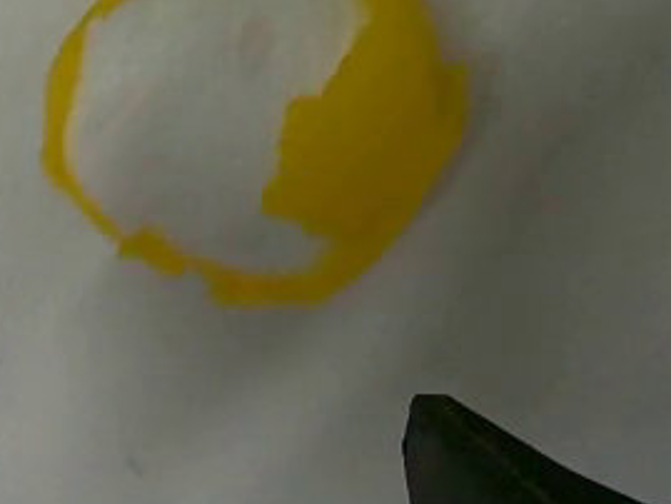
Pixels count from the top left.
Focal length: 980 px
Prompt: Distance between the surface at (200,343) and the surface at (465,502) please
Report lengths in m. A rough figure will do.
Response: 0.12

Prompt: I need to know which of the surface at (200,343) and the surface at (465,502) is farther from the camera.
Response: surface at (200,343)

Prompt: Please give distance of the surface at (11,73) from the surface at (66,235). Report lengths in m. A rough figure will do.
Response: 0.04

